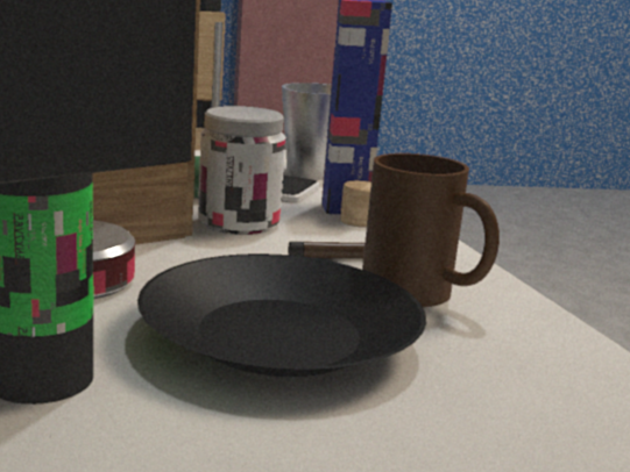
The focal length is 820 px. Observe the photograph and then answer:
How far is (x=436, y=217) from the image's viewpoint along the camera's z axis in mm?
580

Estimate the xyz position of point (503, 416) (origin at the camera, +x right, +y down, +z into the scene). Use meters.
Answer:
(0.103, 0.099, 0.461)

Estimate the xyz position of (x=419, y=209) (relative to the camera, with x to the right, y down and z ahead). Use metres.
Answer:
(0.072, -0.018, 0.577)

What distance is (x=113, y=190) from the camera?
2.136 feet

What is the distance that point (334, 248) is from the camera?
2.225 ft

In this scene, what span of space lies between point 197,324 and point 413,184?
17.7 centimetres

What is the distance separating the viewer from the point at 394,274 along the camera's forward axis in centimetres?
59.5

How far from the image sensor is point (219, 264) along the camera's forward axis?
59.0 centimetres

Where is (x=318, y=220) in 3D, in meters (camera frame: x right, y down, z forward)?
(0.003, -0.015, 0.786)

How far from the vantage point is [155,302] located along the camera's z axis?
519 mm

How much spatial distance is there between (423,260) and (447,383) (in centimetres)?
11.8

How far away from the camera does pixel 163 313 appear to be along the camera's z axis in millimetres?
514

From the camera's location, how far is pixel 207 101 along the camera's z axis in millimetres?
2859

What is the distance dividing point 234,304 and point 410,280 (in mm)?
127

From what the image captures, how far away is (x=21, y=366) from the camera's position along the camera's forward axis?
0.42m

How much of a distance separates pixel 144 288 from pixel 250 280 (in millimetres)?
90

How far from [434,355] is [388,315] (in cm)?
4.0
